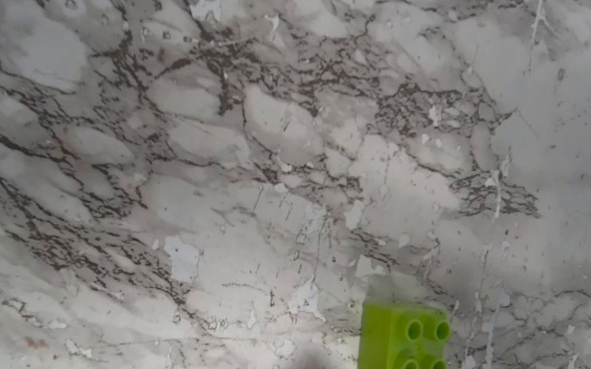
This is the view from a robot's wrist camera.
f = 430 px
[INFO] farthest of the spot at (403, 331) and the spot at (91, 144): spot at (403, 331)
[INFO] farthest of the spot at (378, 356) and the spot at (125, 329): spot at (378, 356)
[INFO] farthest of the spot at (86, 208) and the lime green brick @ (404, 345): lime green brick @ (404, 345)
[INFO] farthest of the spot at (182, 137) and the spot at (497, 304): spot at (497, 304)
